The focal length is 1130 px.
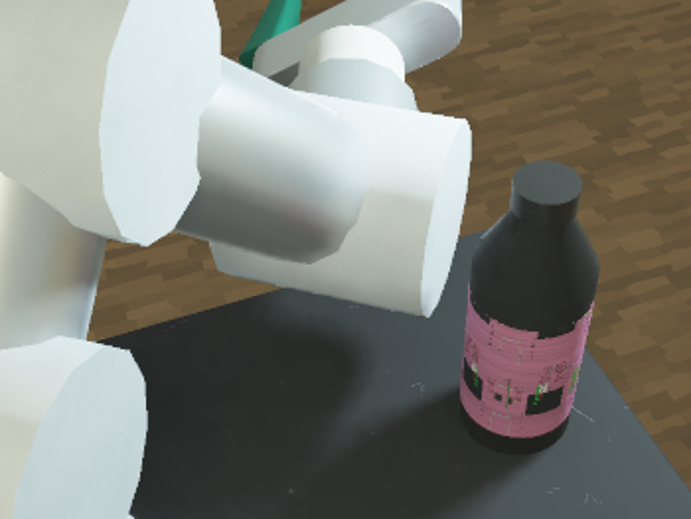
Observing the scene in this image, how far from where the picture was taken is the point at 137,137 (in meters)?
0.379

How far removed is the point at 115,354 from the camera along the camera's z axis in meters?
0.395

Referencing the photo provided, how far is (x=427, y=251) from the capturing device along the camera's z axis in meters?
0.527

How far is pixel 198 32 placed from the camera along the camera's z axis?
0.413 m

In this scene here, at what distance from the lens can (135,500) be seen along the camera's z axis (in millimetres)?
567

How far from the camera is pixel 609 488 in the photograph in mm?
568
